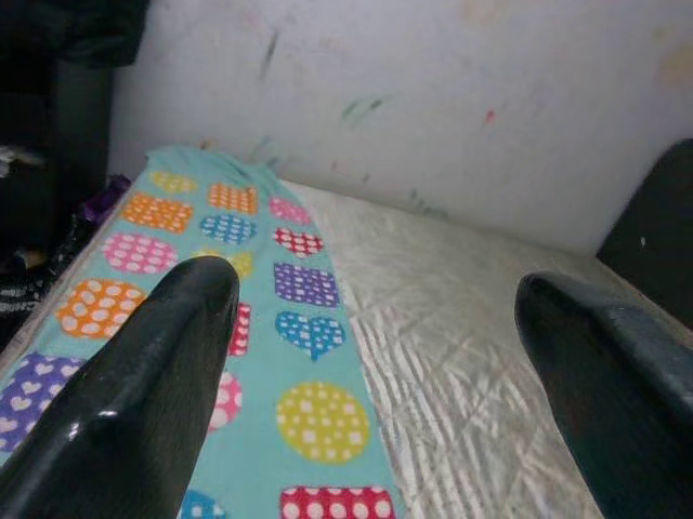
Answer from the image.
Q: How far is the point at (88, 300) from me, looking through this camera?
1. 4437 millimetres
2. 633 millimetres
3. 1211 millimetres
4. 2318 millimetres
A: 2
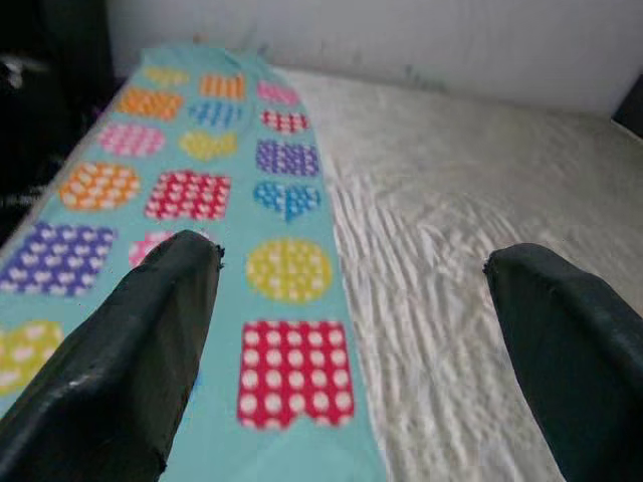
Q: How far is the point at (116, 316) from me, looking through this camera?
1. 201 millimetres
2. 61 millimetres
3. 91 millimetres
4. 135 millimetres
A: 2
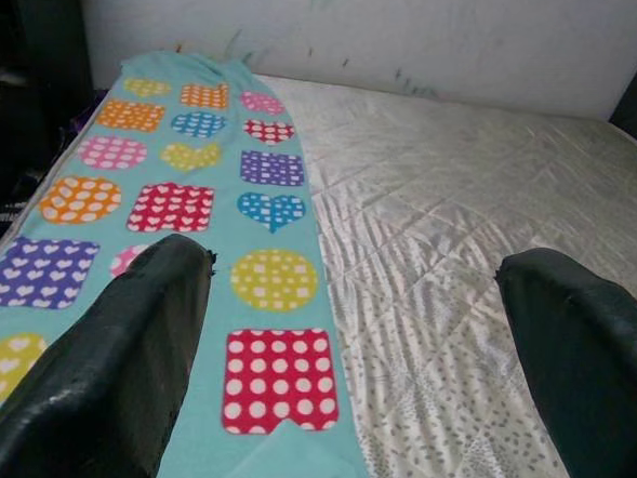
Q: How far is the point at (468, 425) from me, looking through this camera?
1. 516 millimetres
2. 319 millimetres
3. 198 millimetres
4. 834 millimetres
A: 1
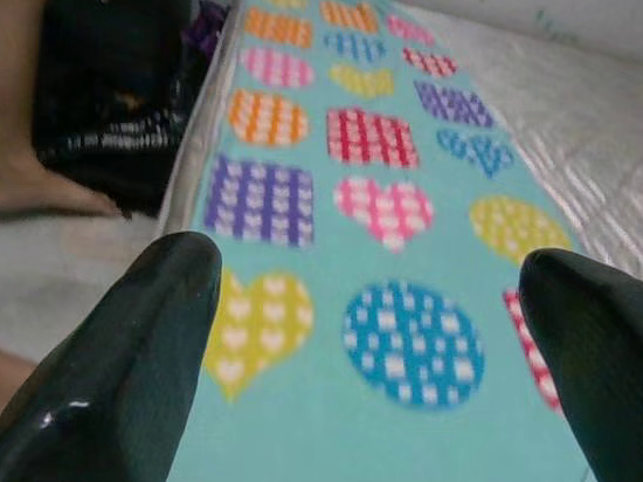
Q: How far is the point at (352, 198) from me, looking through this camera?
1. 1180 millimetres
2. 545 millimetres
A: 2
